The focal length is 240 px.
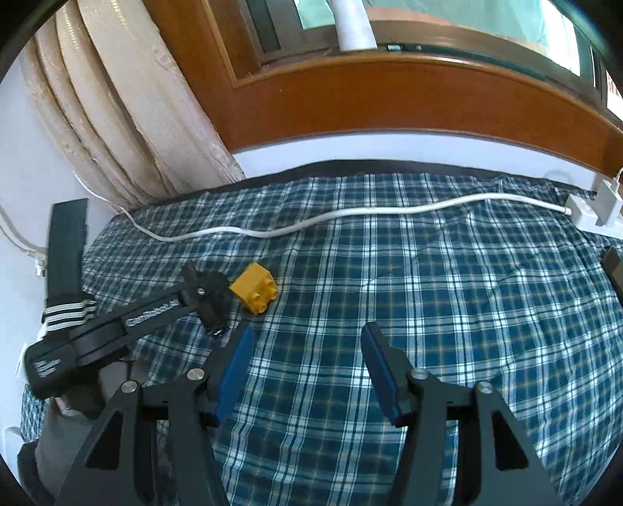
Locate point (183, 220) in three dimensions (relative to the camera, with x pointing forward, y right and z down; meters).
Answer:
(0.344, -0.198, -0.074)

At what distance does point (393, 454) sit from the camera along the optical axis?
0.11 metres

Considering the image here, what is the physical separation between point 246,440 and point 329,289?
138 millimetres

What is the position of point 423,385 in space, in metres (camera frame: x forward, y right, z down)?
(0.069, 0.041, 0.041)

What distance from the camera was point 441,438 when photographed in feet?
0.15

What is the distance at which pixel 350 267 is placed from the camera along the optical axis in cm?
21.1

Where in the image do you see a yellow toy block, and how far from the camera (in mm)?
(255, 288), 186 mm

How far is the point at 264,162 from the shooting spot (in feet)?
1.19

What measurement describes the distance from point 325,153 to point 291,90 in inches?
4.33

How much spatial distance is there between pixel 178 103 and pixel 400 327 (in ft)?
1.22

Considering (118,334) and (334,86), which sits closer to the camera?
(118,334)

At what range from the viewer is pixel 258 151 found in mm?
346

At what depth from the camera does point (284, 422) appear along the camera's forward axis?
13.8cm

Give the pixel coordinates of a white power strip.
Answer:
[584, 206]

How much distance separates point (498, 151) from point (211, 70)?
0.43 m

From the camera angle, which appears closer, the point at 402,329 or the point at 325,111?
the point at 402,329

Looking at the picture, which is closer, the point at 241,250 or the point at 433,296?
the point at 433,296

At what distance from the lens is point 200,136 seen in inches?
11.47

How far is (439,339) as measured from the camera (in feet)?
0.49

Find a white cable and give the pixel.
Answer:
(351,212)
